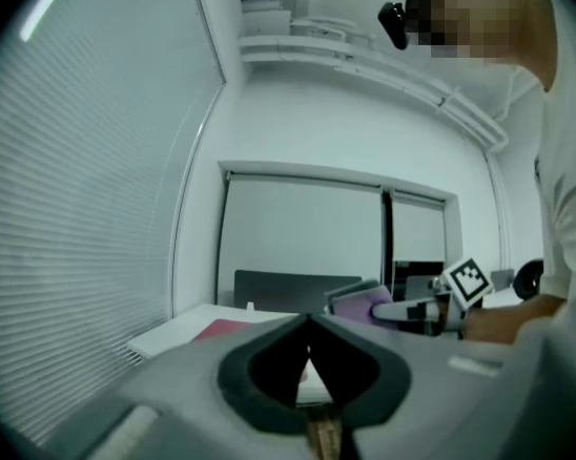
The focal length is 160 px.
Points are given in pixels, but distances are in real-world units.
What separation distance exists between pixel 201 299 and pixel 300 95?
2.060m

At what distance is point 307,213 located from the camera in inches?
50.29

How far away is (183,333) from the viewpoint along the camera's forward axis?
0.569 metres

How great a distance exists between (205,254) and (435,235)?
2169mm

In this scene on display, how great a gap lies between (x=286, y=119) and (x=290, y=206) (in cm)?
81.1

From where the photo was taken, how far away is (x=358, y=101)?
52.57 inches

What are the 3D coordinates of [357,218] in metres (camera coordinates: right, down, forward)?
(0.591, -0.098, 1.268)

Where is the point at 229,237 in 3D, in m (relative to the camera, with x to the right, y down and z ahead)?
(-0.469, 0.061, 1.242)

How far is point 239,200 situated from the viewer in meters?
1.304

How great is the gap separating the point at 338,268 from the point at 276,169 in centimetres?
95.2

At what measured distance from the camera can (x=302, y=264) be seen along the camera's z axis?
1199 millimetres

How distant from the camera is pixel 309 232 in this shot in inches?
49.09

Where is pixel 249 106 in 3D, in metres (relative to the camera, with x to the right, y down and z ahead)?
(-0.389, -1.206, 1.326)

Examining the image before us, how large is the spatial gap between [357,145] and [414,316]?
4.657 ft

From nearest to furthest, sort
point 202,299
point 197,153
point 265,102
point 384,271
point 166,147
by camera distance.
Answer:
1. point 166,147
2. point 197,153
3. point 202,299
4. point 384,271
5. point 265,102

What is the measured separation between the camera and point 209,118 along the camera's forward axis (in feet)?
3.159

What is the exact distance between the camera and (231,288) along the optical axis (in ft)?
3.814

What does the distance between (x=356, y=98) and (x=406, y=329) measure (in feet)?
6.719

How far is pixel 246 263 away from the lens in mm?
1202

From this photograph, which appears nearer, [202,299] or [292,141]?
[202,299]

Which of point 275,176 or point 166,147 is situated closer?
point 166,147

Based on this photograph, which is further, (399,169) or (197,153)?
(399,169)

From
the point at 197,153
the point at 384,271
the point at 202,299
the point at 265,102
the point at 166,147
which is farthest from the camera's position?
the point at 265,102
